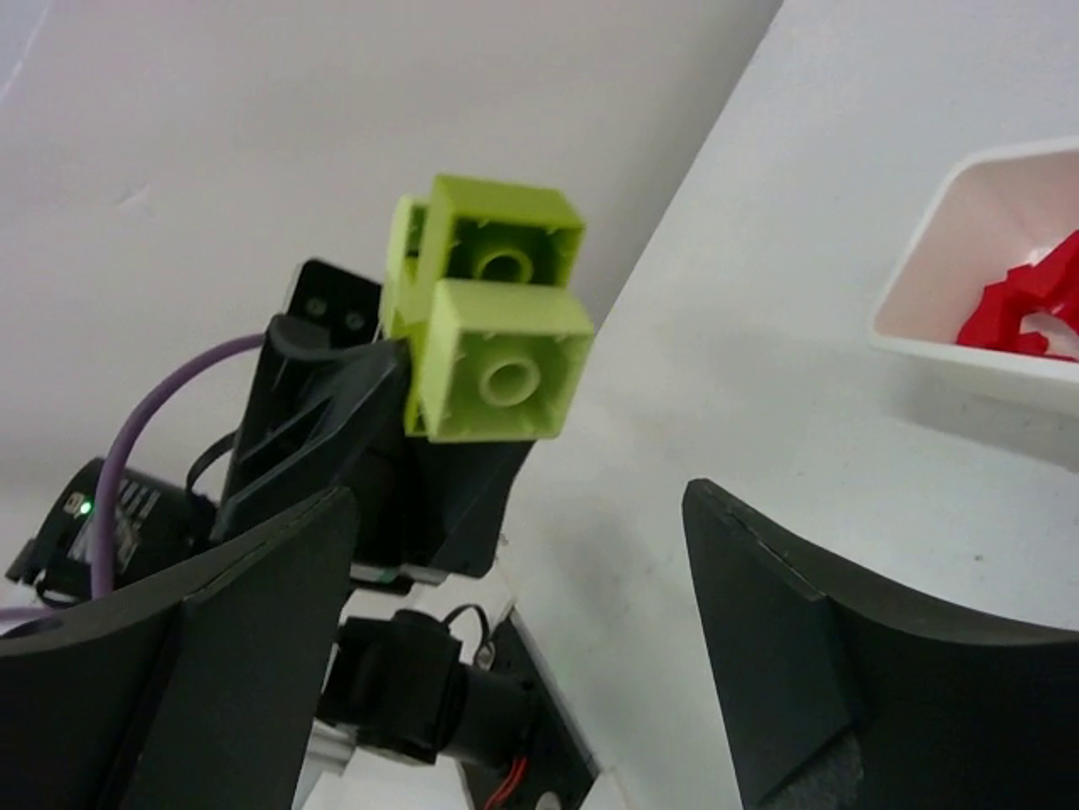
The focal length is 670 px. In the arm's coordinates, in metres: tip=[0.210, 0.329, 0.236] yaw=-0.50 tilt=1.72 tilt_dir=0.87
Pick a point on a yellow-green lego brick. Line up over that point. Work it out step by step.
Yellow-green lego brick: pixel (508, 346)
Where the gripper would land: (1048, 771)
Gap right in the picture ~ 0.023 m, after correcting for the viewing angle (in raw pixels, the point is left of the landing spot)
Gap up in the picture ~ 0.014 m
Picture right, in the arm's axes = (cos(yaw), sin(yaw)) = (cos(-0.50), sin(-0.50)) = (0.878, -0.479)
Picture up, in the arm's axes = (-sin(yaw), cos(yaw)) = (0.479, 0.878)
Move = gap right * picture right + gap up * picture up = 0.023 * (0.878, -0.479) + 0.014 * (0.479, 0.878) = (0.027, 0.001) m
Target = tip + move = (0.210, 0.329) + (0.027, 0.001) = (0.237, 0.330) m
Length of the move = sqrt(0.027**2 + 0.001**2) = 0.027 m
Lined up already (within 0.02 m)? 0.027 >= 0.02, so no
